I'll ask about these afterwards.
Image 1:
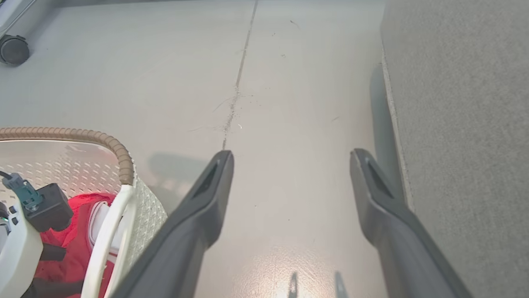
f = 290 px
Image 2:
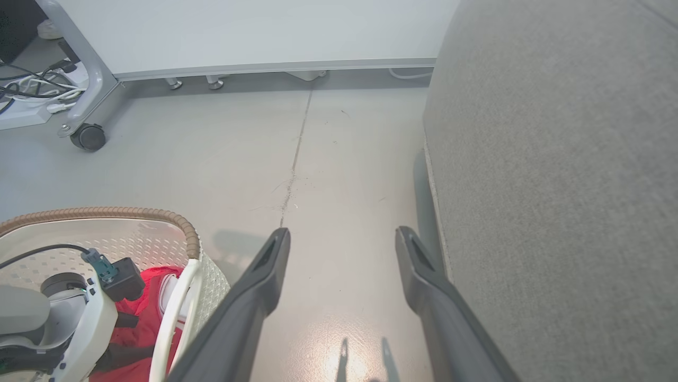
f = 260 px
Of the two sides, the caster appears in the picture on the left.
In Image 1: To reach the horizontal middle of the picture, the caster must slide right.
